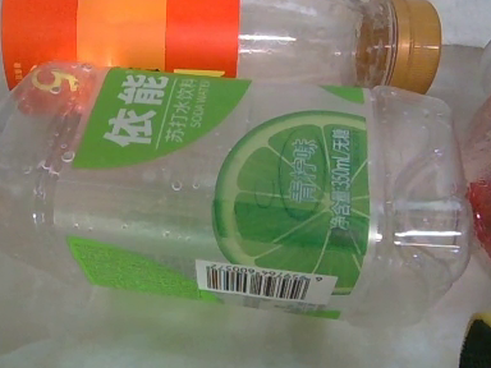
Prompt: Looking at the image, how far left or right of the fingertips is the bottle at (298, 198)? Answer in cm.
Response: right by 2.0 cm

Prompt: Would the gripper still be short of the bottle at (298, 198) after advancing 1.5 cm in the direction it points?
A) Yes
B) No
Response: A) Yes

